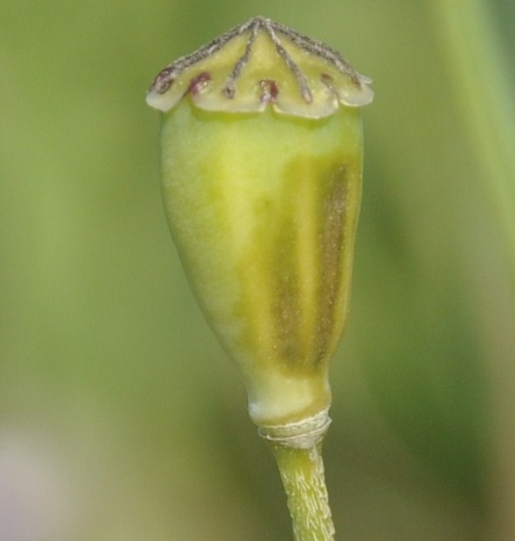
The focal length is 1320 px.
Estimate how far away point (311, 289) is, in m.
0.055
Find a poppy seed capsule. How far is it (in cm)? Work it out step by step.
Position in the image: (265, 205)
Endpoints: (251, 21), (293, 435)
Apparent size = √((293 - 251)² + (435 - 21)²) = 416 px
True size ≈ 1.7 cm
Depth = focal length · true size / apparent size = 1320 · 1.7 / 416 = 5.4 cm
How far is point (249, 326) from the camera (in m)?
0.055
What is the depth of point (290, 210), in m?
0.053
